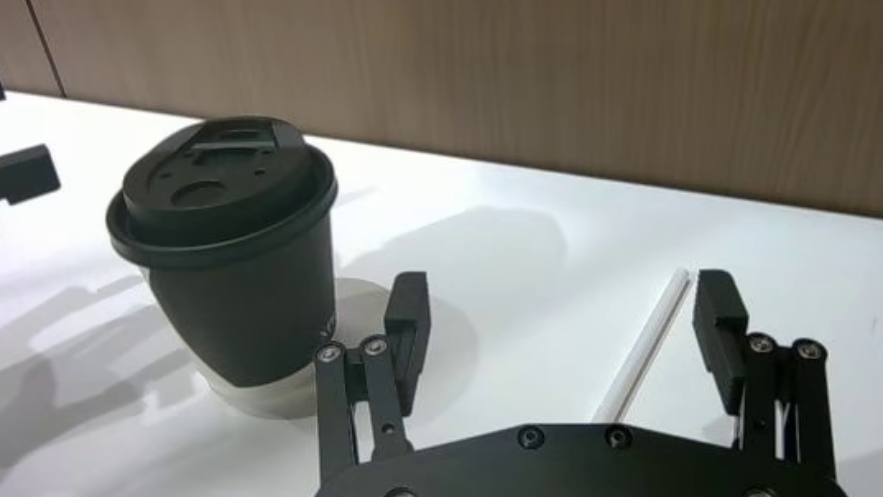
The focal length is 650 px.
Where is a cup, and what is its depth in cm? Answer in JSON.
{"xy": [219, 211], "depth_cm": 23.7}
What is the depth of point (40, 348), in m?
0.318
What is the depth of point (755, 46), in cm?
37.5
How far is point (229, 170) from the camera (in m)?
0.260
